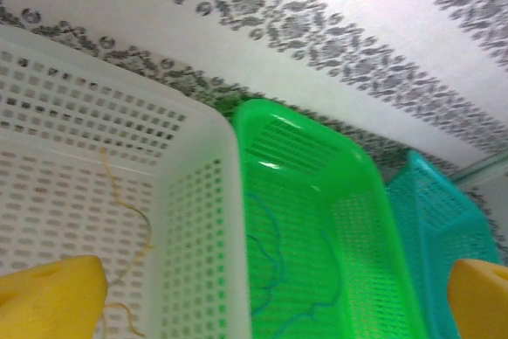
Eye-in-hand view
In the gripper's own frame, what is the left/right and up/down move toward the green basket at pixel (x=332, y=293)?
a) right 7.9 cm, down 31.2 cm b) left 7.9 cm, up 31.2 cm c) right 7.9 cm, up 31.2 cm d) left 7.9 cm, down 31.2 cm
a)
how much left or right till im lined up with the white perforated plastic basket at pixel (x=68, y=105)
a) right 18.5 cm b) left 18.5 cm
b)
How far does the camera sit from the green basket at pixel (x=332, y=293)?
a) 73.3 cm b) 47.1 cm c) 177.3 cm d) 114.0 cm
b)
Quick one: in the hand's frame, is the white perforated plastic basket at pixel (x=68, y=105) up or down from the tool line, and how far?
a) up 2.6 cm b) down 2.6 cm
b)
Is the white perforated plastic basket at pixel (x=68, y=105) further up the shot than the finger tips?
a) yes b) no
a)
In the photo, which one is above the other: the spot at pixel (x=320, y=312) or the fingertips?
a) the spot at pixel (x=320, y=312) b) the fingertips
b)
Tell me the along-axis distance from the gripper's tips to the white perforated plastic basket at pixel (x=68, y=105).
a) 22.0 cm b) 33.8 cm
a)
